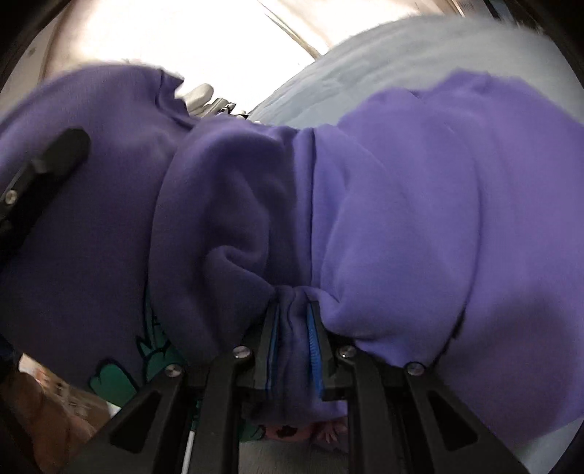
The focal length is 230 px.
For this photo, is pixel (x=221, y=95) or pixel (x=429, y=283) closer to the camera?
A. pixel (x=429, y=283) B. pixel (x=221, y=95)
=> A
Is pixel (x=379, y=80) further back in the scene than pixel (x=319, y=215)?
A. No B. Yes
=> B
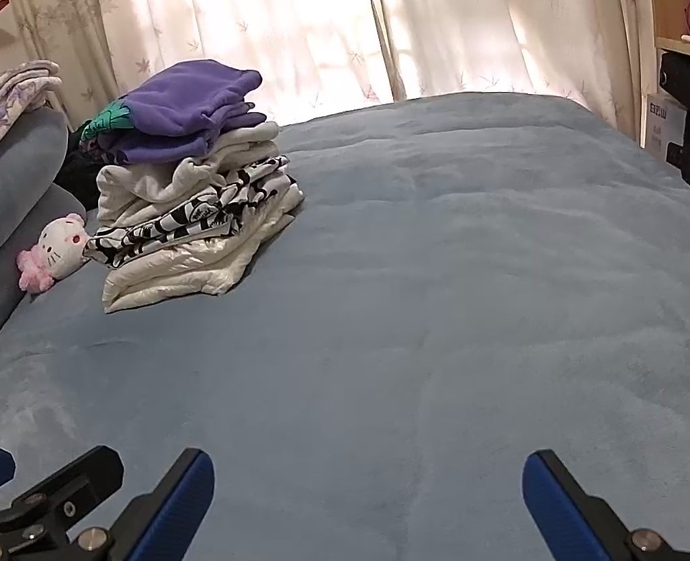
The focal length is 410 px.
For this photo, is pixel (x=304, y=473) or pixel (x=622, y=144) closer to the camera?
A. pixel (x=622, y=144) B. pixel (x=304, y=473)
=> B
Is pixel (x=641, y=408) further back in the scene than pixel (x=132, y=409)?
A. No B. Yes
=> A
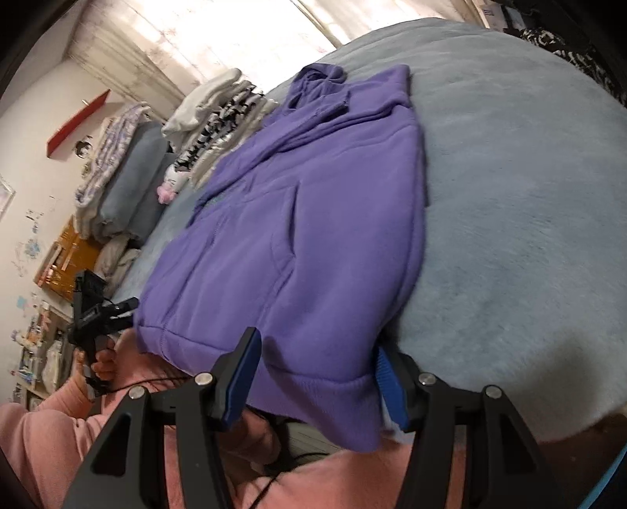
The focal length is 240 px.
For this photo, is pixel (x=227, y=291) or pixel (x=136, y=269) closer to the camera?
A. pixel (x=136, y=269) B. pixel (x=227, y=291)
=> B
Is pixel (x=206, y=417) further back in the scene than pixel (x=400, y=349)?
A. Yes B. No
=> B
